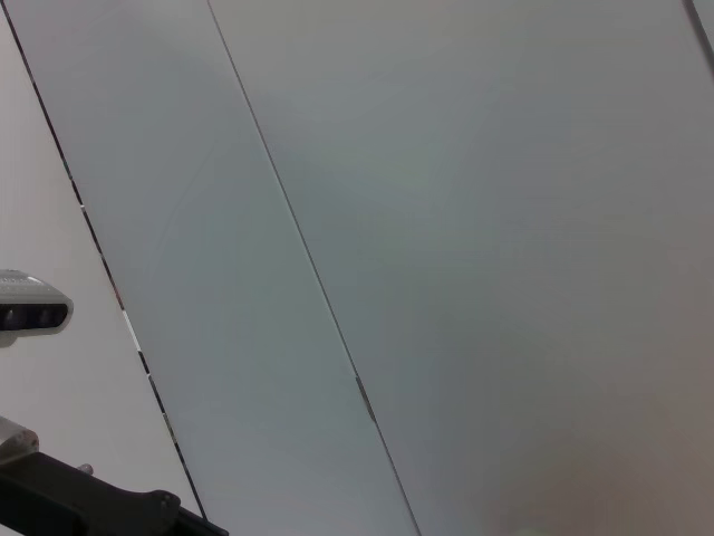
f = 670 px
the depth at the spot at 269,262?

Around 712 mm.

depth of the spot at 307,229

Depth: 661 mm.

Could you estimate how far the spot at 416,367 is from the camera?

The camera is 613 mm from the spot at 416,367.

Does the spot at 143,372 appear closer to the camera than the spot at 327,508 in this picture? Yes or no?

No.

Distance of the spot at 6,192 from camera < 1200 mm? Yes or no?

Yes.

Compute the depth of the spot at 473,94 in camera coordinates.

The depth is 505 mm.

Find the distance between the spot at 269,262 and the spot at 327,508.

My estimate is 282 mm.

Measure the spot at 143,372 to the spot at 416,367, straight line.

~488 mm

